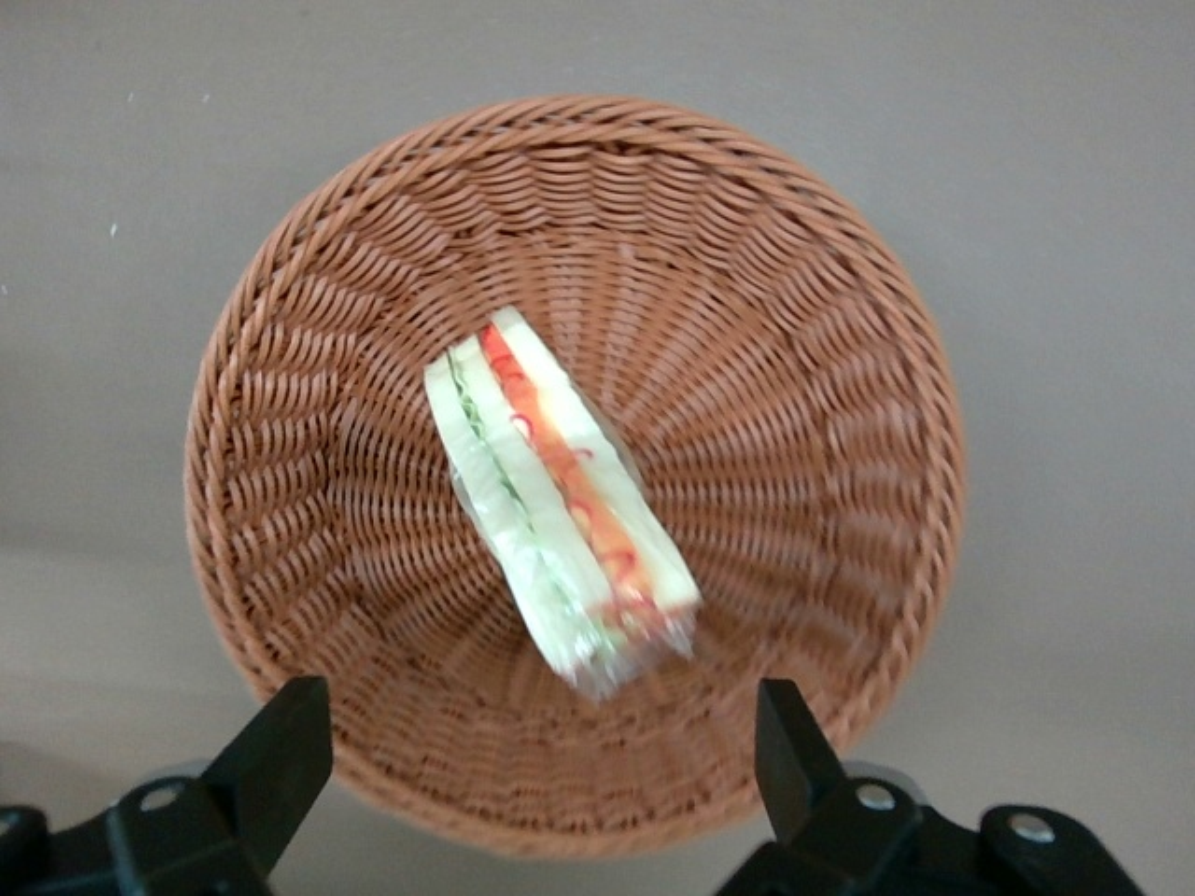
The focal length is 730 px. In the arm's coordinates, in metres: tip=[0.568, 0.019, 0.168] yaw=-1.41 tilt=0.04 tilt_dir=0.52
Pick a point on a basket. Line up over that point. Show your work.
Basket: at (841, 374)
Going straight down, the gripper lands at: (560, 626)
Offset right in the image ≈ 0.108 m
Offset up in the image ≈ 0.068 m
Image right, in the arm's axes = (cos(yaw), sin(yaw)) = (cos(-1.41), sin(-1.41)) = (0.160, -0.987)
Image up, in the arm's axes = (-sin(yaw), cos(yaw)) = (0.987, 0.160)
Move = offset right * image right + offset up * image up = 0.108 * (0.160, -0.987) + 0.068 * (0.987, 0.160) = (0.084, -0.096) m
New position = tip + move = (0.568, 0.019) + (0.084, -0.096) = (0.652, -0.077) m
Length of the move = sqrt(0.084^2 + (-0.096)^2) = 0.128 m
Already lined up (within 0.02 m)? 0.128 >= 0.02, so no
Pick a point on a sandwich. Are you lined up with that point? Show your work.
Sandwich: at (562, 506)
Going straight down, the gripper lands at: (560, 626)
Offset right in the image ≈ 0.000 m
Offset up in the image ≈ 0.029 m
Image right, in the arm's axes = (cos(yaw), sin(yaw)) = (cos(-1.41), sin(-1.41)) = (0.160, -0.987)
Image up, in the arm's axes = (-sin(yaw), cos(yaw)) = (0.987, 0.160)
Move = offset right * image right + offset up * image up = 0.000 * (0.160, -0.987) + 0.029 * (0.987, 0.160) = (0.029, 0.005) m
New position = tip + move = (0.568, 0.019) + (0.029, 0.005) = (0.597, 0.024) m
Length of the move = sqrt(0.029^2 + 0.005^2) = 0.029 m
Lined up (within 0.02 m)? 0.029 >= 0.02, so no
